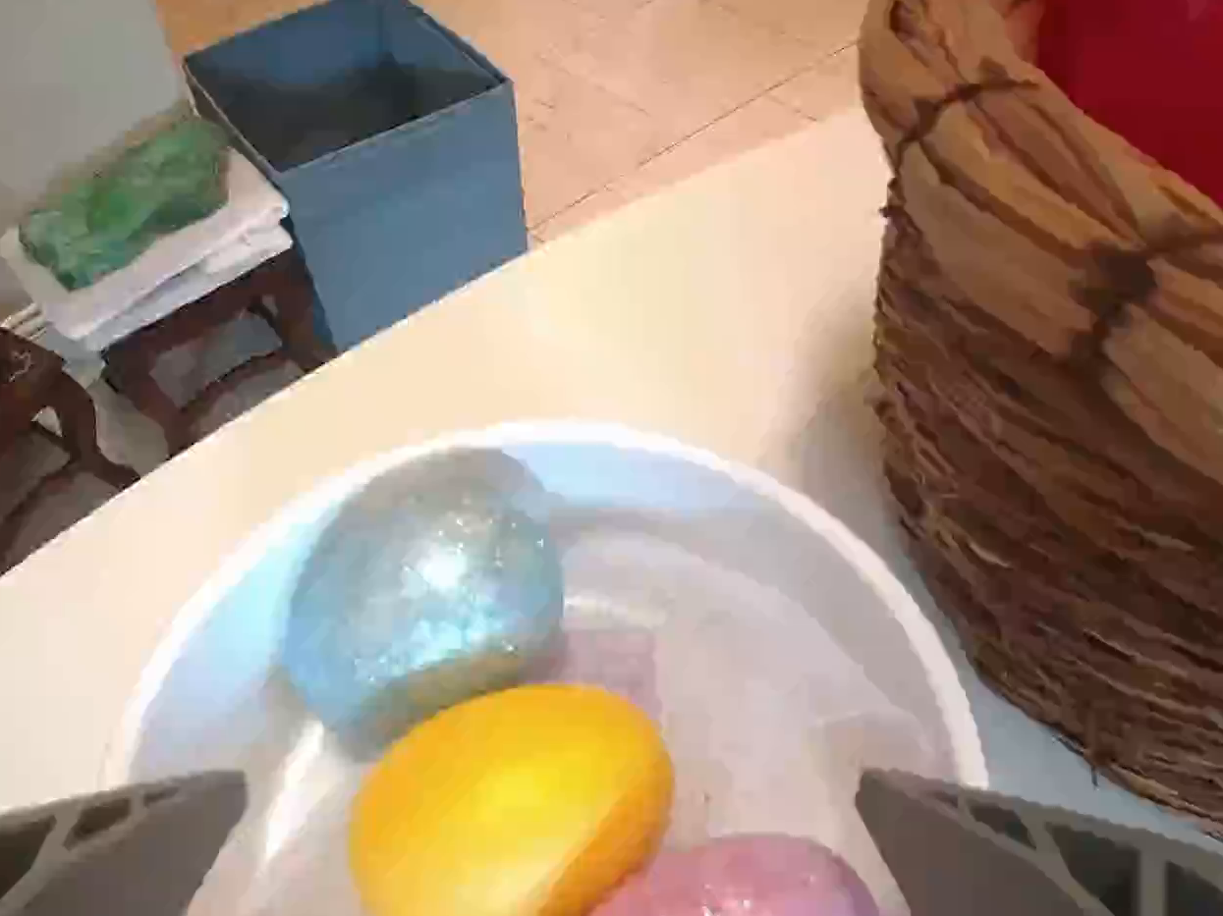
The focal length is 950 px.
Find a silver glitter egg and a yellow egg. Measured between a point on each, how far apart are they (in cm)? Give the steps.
Silver glitter egg: pixel (431, 594), depth ≈ 16.0 cm
Yellow egg: pixel (518, 803), depth ≈ 14.0 cm
Offset in the image plane ≈ 3.3 cm
Depth offset = 16.0 - 14.0 = 2.0 cm
Distance = √(offset in the image plane² + depth offset²) = √(3.3² + 2.0²) = 3.9 cm
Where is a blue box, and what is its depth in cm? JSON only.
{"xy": [361, 107], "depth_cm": 143.4}
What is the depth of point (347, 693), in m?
0.163
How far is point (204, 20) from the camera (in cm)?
203.5
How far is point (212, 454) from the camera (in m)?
0.255
